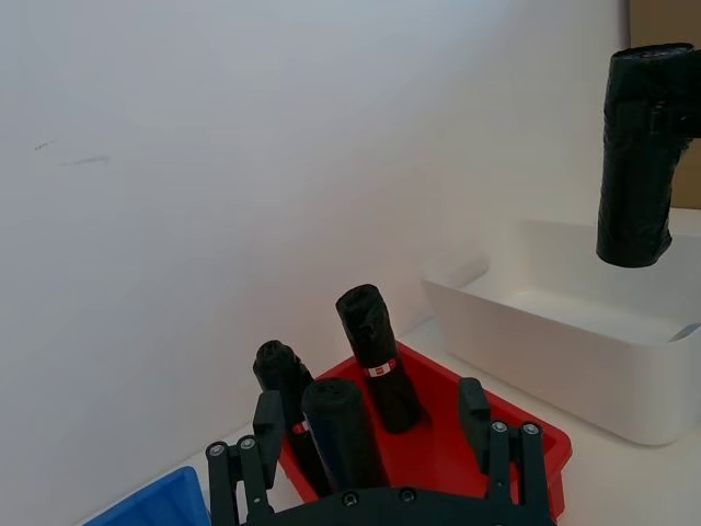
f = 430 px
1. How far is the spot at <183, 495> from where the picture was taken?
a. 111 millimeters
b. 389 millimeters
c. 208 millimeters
b
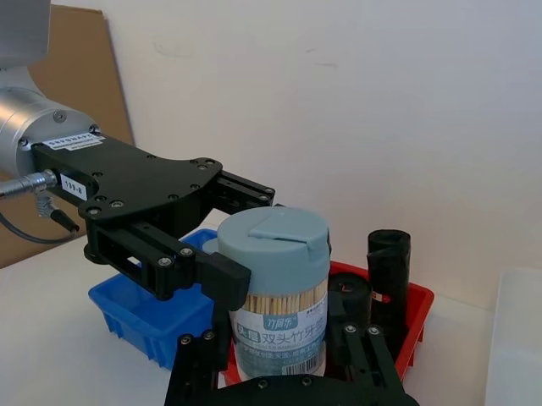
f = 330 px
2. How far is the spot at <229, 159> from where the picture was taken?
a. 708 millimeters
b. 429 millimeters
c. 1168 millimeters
a
